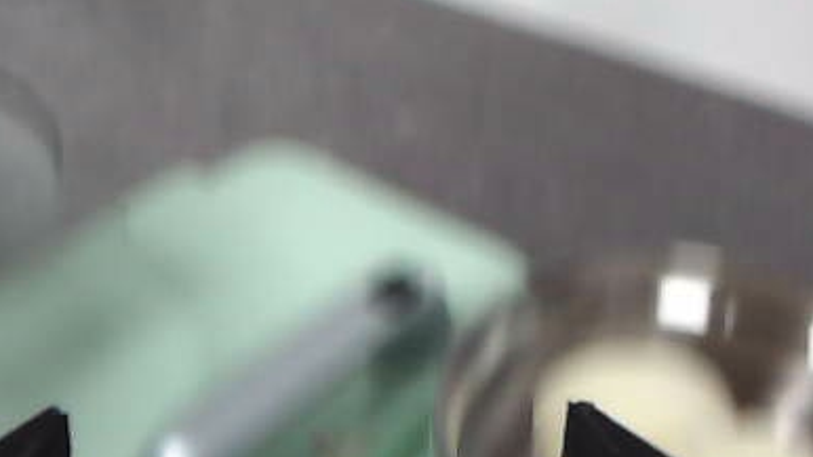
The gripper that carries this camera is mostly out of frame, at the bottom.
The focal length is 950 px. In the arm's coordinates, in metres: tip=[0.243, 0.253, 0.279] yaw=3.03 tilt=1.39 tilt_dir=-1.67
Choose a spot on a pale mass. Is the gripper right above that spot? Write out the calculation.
Pale mass: at (689, 434)
Spot straight below the gripper: below the picture
Error right in the picture ~ 0.100 m
Error up in the picture ~ 0.106 m
Picture right, in the arm's axes = (cos(yaw), sin(yaw)) = (cos(3.03), sin(3.03)) = (-0.994, 0.111)
Picture up, in the arm's axes = (-sin(yaw), cos(yaw)) = (-0.111, -0.994)
Move = error right * picture right + error up * picture up = 0.100 * (-0.994, 0.111) + 0.106 * (-0.111, -0.994) = (-0.111, -0.094) m
Target = tip + move = (0.243, 0.253) + (-0.111, -0.094) = (0.132, 0.159) m
Distance to move = sqrt((-0.111)**2 + (-0.094)**2) = 0.145 m
Lined up (within 0.02 m)? 0.145 >= 0.02, so no
